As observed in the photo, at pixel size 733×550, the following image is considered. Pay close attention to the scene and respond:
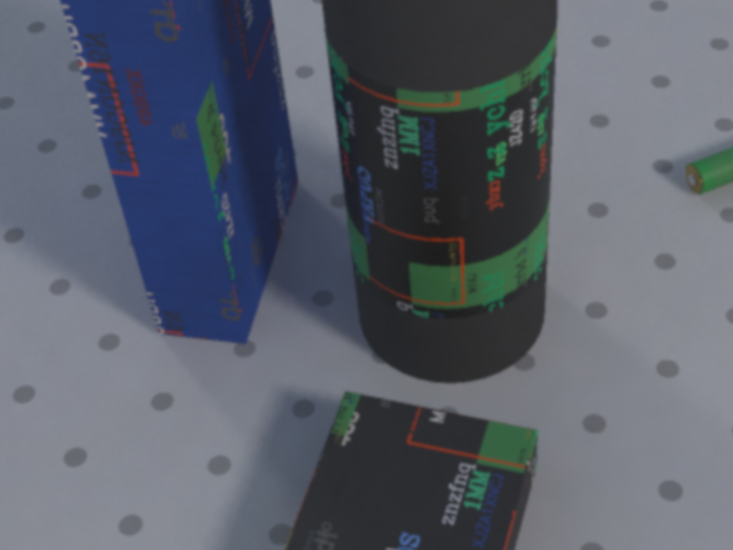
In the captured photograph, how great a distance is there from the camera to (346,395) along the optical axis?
514 millimetres

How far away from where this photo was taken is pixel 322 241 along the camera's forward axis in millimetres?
602

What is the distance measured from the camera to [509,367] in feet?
1.81

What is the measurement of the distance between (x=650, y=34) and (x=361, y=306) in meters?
0.23

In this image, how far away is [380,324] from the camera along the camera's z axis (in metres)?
0.54

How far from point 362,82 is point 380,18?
3.0 cm

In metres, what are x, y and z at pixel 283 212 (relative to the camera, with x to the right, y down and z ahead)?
(-0.036, -0.027, 0.604)

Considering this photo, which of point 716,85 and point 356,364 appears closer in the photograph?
point 356,364

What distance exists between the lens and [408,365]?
0.55m

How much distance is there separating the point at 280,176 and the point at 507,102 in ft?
0.55

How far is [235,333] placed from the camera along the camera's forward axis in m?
0.56

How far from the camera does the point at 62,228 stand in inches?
24.34

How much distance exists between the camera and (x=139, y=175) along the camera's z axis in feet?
1.65

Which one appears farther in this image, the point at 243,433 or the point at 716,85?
the point at 716,85

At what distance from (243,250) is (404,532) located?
0.14 metres

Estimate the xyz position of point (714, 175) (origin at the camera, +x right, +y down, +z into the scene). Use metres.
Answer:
(0.148, -0.042, 0.596)
